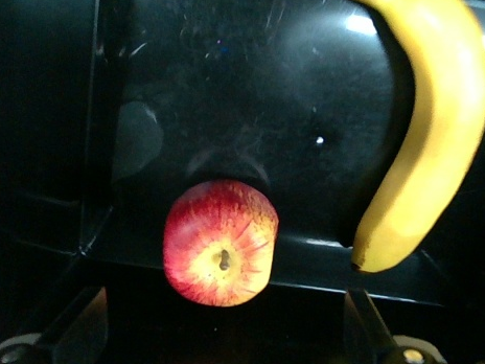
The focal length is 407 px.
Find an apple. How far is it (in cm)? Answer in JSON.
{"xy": [220, 242], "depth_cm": 21.7}
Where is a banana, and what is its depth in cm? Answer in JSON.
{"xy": [430, 111], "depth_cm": 23.5}
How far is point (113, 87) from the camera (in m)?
0.255
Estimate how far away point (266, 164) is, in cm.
27.3
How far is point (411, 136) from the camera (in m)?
0.249
